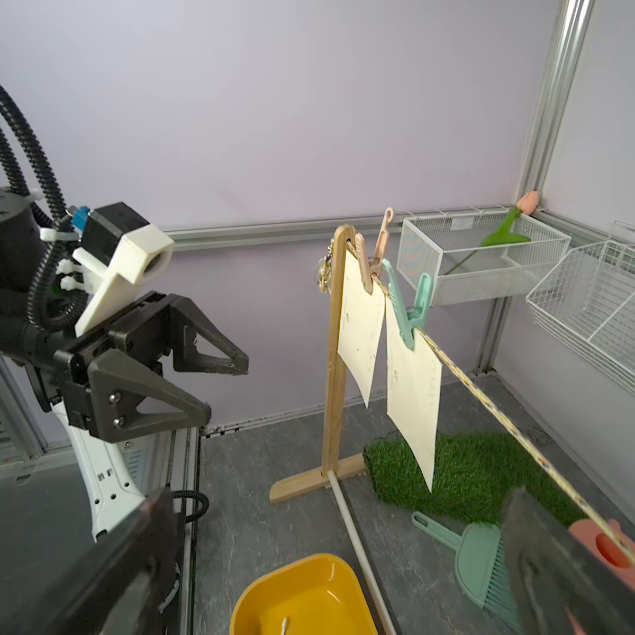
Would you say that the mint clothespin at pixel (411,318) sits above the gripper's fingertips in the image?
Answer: yes
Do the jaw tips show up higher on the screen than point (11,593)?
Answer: yes
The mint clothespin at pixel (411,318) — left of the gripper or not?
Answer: no
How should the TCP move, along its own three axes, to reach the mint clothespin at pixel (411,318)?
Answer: right 5.8 centimetres, down 4.3 centimetres, forward 18.5 centimetres
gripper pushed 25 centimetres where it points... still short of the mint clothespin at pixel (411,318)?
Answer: no
